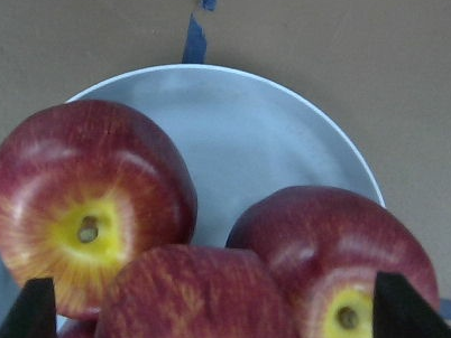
gripper has to go left to reach the plate at pixel <251, 138>? (yes/no)
No.
In the wrist cam view, is the plate at pixel <251, 138> up or down from where the gripper points, and by how much, in millimeters?
Up: 34 mm.
Approach-axis distance from fingertips to the plate at pixel <251, 138>, please. In millimeters, please.
79 mm.
